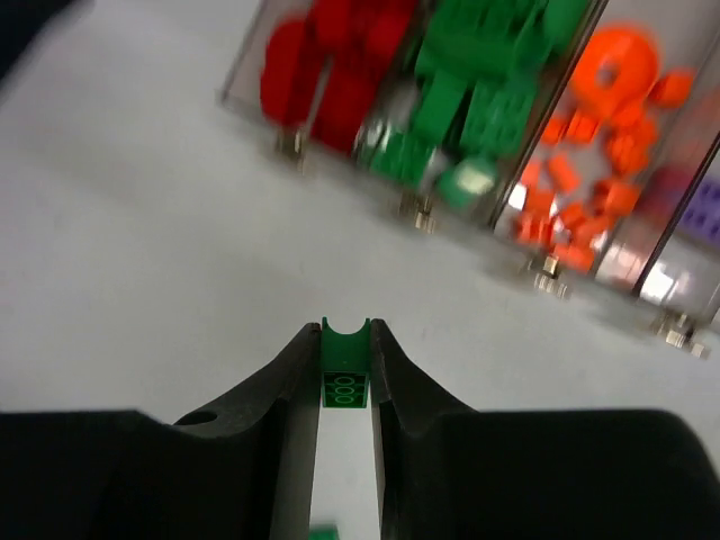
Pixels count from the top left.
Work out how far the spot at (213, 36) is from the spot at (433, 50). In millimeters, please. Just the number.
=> 154
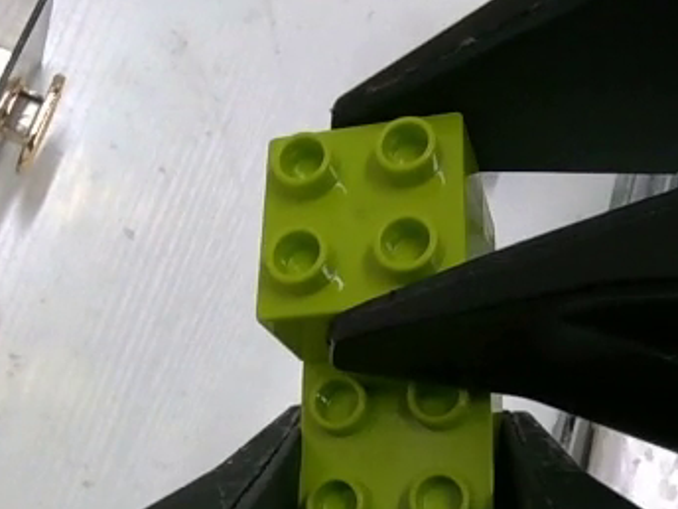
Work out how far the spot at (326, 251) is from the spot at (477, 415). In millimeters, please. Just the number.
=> 34
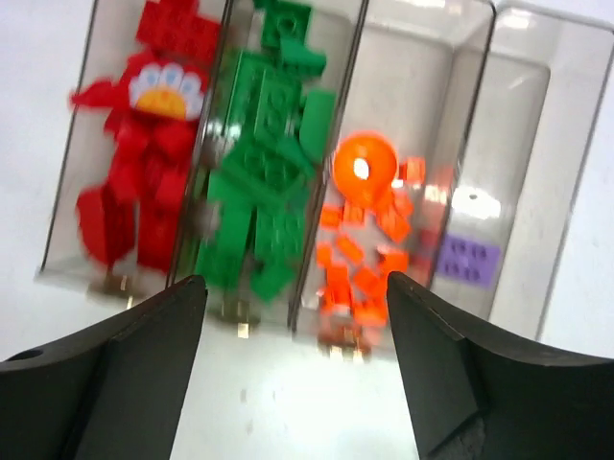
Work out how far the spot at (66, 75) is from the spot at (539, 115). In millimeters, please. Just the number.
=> 362
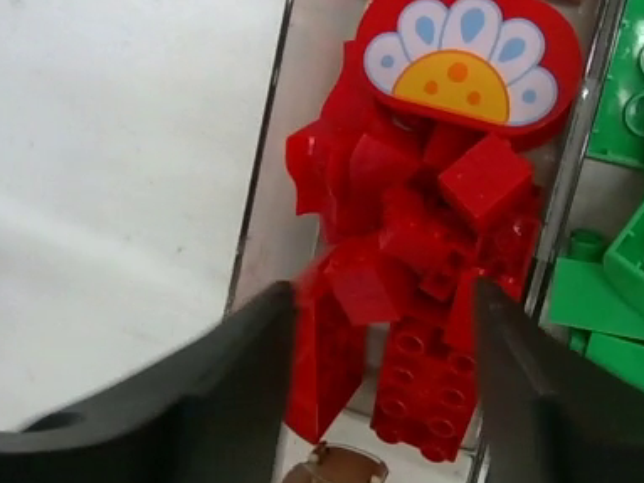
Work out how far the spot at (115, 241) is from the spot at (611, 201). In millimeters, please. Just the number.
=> 185
